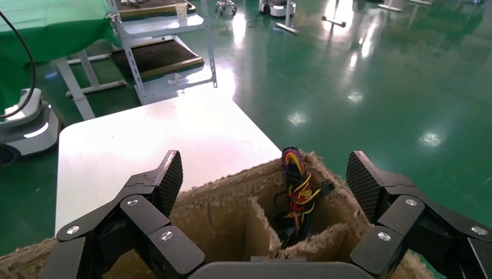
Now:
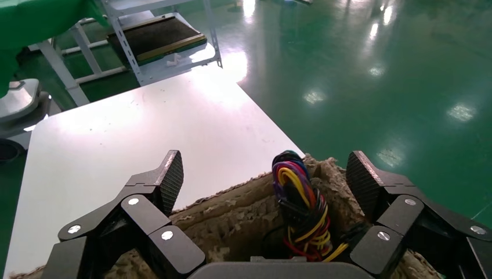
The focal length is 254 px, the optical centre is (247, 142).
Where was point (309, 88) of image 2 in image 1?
[293, 110]
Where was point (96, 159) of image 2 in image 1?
[120, 161]
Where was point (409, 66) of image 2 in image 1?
[381, 95]
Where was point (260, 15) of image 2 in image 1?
[250, 41]
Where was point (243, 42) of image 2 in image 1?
[235, 65]
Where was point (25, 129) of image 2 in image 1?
[25, 136]
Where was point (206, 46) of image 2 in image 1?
[203, 68]
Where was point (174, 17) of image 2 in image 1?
[173, 39]
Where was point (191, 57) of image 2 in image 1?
[189, 77]
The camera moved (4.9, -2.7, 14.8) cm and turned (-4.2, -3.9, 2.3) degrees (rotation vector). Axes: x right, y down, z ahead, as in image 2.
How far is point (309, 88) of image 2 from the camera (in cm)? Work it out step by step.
Same point in image 1: (293, 110)
Lens distortion: small
Without the rotation = (293, 110) rotated by (4.2, 3.9, -2.3) degrees = (310, 88)
Parallax in x = 310 - 309 = 1 px, too small to triangulate
Depth ~ 193.3 cm
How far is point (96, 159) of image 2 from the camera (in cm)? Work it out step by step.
Same point in image 1: (120, 161)
Lens distortion: small
Without the rotation = (120, 161) rotated by (4.2, 3.9, -2.3) degrees = (142, 147)
Parallax in x = 142 - 96 = 46 px
Pixels from centre = 142 - 247 = -105 px
Depth = (focal length * move right - pixels from centre * move ahead) / parallax = (254 * 4.9 - (-105) * 14.8) / 46 = (1244.6 - (-1554)) / 46 = 2798.6 / 46 = 60.8 cm
